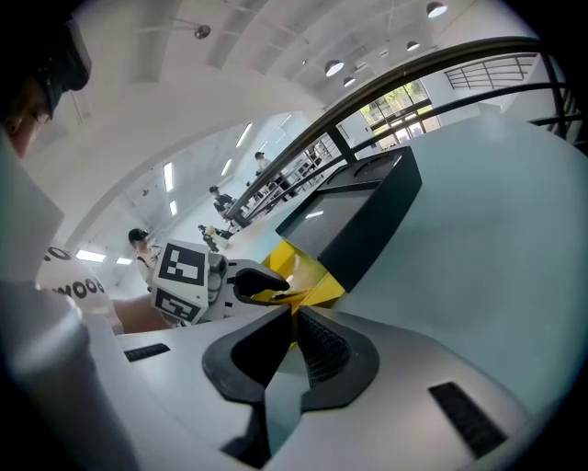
- Find out if the box seen at column 299, row 271 is farther than 0.49m from the camera
Yes or no?
= No.
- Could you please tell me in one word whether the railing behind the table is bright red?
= No
- Okay, pixel column 360, row 277 versus pixel column 238, row 273: which one's closer to the camera?
= pixel column 360, row 277
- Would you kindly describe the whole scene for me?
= A gripper with black jaws reaches over a pale table towards a yellow item beside a dark open box, while a second gripper with a black and white marker cube is also at the yellow item. Behind the table there is a dark railing, and several people are in a bright white room with ceiling lights. Part of a person wearing something dark on their head is visible at the upper left.
- Of pixel column 229, row 269 and pixel column 174, row 224, which is a longer way from the camera?
= pixel column 174, row 224
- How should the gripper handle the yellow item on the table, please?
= Close the jaws gently on an exposed edge of it, keeping clear of the other gripper and the dark box beside it.
